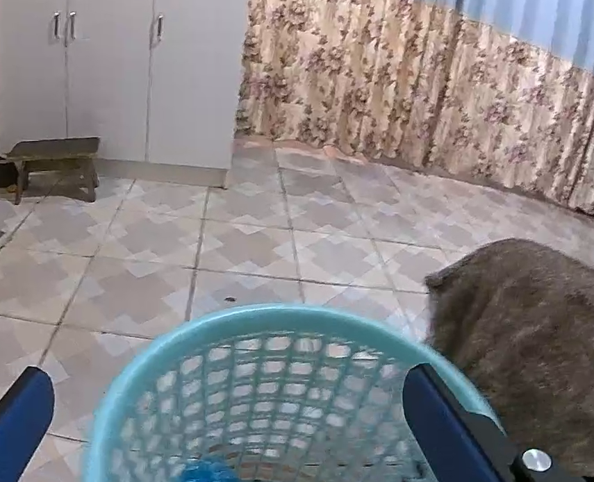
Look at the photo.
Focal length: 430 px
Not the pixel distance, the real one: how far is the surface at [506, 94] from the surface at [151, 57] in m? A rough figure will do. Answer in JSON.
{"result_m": 2.0}
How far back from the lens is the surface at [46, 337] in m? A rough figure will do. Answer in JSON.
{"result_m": 0.8}
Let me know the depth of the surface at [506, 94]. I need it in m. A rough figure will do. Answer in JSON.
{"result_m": 2.2}
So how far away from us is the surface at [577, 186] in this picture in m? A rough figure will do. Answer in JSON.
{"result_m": 2.5}
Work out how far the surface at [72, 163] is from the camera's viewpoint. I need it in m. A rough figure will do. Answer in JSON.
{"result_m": 1.4}
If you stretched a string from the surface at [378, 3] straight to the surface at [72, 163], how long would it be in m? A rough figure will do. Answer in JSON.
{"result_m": 1.6}
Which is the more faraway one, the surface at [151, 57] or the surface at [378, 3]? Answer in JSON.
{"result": "surface at [378, 3]"}
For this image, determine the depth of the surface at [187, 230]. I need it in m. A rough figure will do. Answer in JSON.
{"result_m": 1.4}
